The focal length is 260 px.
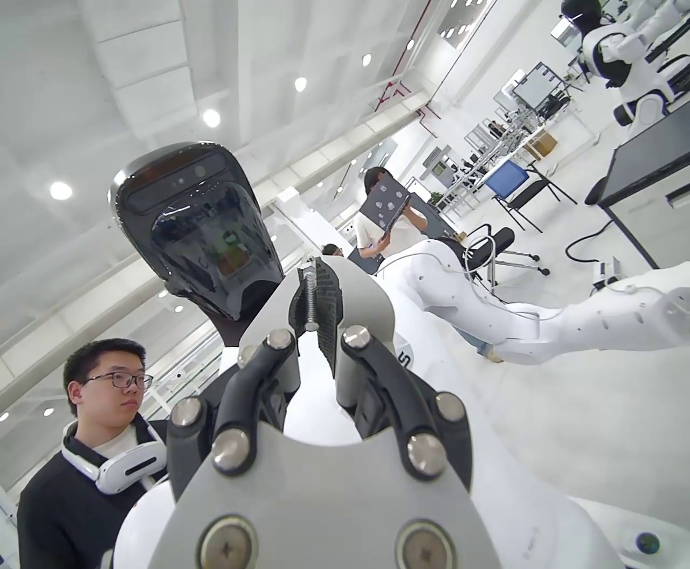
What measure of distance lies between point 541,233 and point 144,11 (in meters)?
4.47

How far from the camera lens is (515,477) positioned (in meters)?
0.30

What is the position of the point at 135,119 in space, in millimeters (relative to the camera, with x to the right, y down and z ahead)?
(-2205, -1798, 2829)

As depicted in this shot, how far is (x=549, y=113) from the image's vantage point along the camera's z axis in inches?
150.84

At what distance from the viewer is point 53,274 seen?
130.69 inches

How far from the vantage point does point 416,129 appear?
6.17 metres

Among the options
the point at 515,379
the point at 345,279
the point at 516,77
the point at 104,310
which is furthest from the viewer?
the point at 516,77

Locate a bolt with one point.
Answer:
[309, 303]

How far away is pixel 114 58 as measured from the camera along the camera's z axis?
2.29 m

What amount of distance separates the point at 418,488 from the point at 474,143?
6.79 metres

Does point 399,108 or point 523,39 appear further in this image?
point 399,108

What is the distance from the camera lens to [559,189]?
8.754ft

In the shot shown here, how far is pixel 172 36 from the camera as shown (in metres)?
2.50

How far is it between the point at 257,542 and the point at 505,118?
682.4 centimetres

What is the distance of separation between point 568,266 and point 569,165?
2390 millimetres

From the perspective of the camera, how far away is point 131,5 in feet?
6.78

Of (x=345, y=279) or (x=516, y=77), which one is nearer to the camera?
(x=345, y=279)

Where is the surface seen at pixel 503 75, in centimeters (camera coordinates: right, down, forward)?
(346.1, -401.5, 471.7)
